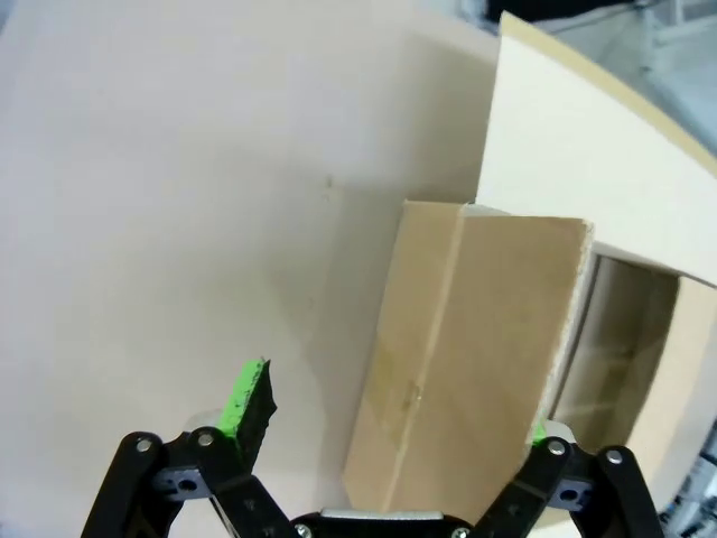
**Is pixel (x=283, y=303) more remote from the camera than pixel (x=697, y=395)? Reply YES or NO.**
NO.

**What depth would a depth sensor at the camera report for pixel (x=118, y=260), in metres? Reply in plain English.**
Seen from the camera, pixel (x=118, y=260) lies at a depth of 0.267 metres.

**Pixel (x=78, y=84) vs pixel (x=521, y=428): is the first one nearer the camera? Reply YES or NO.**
NO.

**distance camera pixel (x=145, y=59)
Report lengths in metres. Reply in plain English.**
Measured from the camera, pixel (x=145, y=59) is 0.246 metres away.

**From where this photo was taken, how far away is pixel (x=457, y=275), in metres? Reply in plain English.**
Relative to the camera, pixel (x=457, y=275) sits at a depth of 0.207 metres.

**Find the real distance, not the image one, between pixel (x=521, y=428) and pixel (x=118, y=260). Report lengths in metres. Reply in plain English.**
The segment joining pixel (x=521, y=428) and pixel (x=118, y=260) has a length of 0.282 metres.

